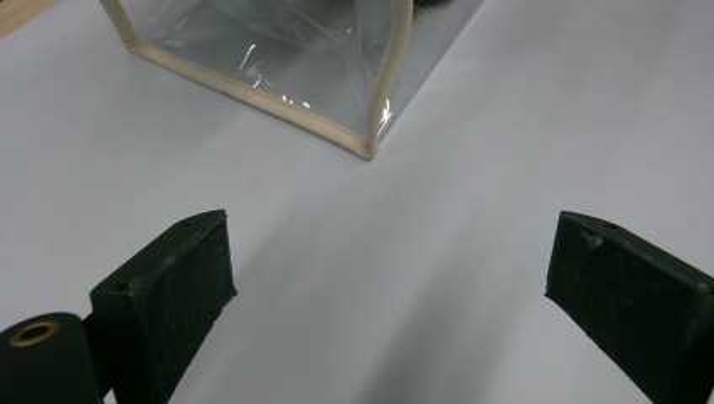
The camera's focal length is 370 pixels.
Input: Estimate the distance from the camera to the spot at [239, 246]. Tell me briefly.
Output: The scene depth at the spot at [239, 246] is 195 millimetres.
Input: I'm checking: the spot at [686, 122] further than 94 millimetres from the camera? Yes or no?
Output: Yes
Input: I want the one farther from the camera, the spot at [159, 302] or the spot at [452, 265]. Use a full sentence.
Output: Depth comparison of the spot at [159, 302] and the spot at [452, 265]: the farther is the spot at [452, 265].
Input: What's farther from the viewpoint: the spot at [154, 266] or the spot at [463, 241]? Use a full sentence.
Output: Between the spot at [154, 266] and the spot at [463, 241], the more distant from the lens is the spot at [463, 241].
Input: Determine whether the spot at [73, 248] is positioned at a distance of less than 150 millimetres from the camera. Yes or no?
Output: No
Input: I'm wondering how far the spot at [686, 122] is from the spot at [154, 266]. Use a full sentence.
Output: Taking depth into account, the spot at [154, 266] and the spot at [686, 122] are 291 millimetres apart.
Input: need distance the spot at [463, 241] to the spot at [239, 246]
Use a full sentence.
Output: The actual distance between the spot at [463, 241] and the spot at [239, 246] is close to 119 millimetres.
